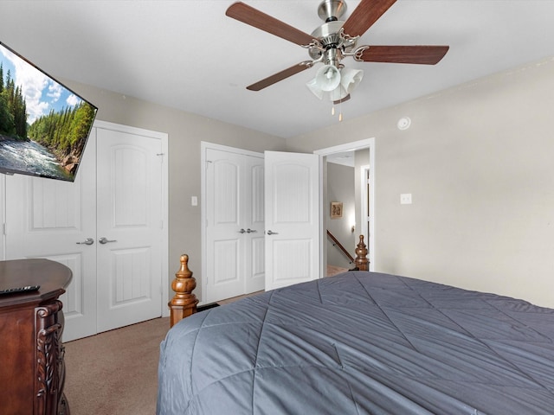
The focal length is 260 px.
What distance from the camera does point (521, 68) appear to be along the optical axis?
2.10 m

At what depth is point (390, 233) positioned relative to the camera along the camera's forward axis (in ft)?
9.45

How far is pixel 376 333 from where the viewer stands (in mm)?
910

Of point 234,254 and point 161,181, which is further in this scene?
point 234,254

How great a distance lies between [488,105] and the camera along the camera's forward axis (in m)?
2.27

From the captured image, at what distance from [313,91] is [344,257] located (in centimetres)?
486

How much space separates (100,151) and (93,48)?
3.05ft

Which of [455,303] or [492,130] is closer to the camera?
[455,303]

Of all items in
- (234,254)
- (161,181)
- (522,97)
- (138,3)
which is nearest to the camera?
(138,3)

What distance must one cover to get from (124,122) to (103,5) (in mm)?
1293

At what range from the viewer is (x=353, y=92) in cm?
259

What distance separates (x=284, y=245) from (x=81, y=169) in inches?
92.0

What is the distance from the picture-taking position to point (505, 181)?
7.14ft

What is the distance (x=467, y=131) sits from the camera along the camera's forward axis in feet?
7.79

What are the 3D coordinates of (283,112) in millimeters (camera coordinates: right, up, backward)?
(76, 1116, -3064)

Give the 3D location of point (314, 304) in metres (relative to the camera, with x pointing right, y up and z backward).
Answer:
(0.17, -0.45, -1.20)

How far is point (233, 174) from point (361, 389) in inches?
120

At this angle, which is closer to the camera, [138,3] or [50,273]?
[50,273]

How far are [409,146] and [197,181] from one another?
239 cm

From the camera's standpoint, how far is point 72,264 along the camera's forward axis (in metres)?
2.29

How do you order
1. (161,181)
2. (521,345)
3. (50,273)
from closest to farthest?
(521,345), (50,273), (161,181)

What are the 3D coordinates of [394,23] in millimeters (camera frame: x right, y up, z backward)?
(727, 1139, -1612)

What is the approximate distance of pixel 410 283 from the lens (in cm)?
156
